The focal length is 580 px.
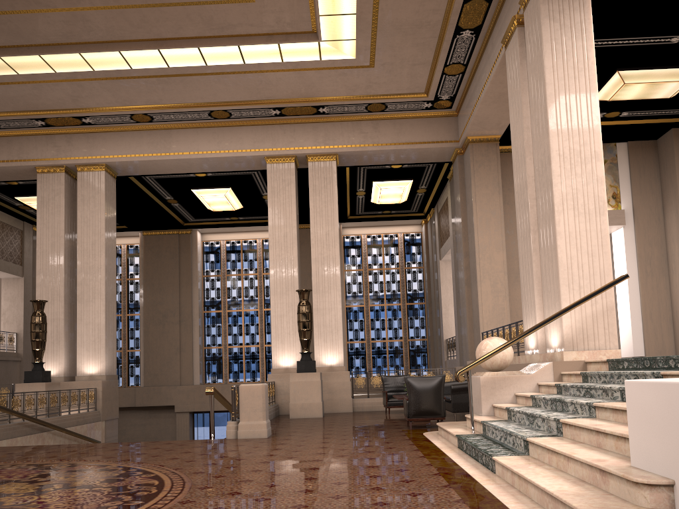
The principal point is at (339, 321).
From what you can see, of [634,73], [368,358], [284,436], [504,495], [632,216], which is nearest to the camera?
[504,495]

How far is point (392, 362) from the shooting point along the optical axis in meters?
21.4

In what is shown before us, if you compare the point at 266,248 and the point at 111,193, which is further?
the point at 266,248

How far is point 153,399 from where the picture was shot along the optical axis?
2046 centimetres

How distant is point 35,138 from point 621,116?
1407 cm

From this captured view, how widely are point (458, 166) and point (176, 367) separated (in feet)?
40.0

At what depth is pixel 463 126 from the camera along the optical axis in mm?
13702

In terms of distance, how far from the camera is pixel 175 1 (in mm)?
10119

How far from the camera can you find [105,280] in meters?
14.4

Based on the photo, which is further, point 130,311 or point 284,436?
point 130,311

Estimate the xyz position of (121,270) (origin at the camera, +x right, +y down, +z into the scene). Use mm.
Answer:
(-8161, -1929, 21887)

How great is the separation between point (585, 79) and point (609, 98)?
479 cm

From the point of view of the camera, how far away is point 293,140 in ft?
47.3

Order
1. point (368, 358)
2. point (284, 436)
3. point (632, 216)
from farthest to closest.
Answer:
1. point (368, 358)
2. point (632, 216)
3. point (284, 436)

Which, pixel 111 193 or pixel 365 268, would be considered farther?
pixel 365 268

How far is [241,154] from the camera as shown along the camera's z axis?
47.3 feet

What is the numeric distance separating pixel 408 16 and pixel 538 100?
371cm

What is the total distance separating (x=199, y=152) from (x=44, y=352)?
20.4 ft

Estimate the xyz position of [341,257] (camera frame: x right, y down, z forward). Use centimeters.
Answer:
(8, -232, 2117)

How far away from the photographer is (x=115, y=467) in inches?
249

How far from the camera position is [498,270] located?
13.5 m

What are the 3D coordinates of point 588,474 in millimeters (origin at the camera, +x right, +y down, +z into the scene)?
(1616, 991, 3791)

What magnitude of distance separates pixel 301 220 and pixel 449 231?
5.93m
